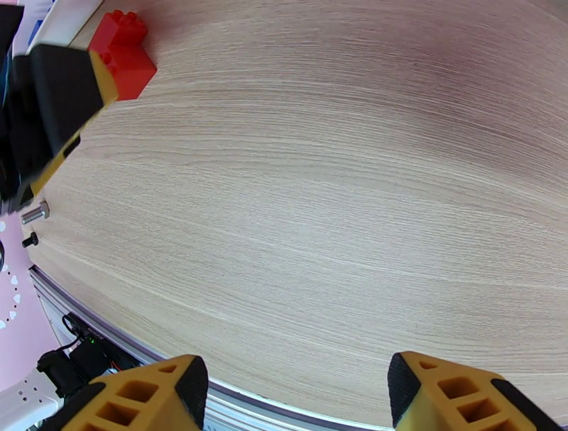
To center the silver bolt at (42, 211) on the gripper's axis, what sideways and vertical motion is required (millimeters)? Left: 361 mm; down: 40 mm
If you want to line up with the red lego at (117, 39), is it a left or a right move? Left
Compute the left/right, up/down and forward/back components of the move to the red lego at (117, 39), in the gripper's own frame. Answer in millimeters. Left: 131 mm; up: 133 mm; forward: 140 mm
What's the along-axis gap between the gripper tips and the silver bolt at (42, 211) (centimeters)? ~22.0 cm
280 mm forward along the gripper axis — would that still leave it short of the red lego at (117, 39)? No
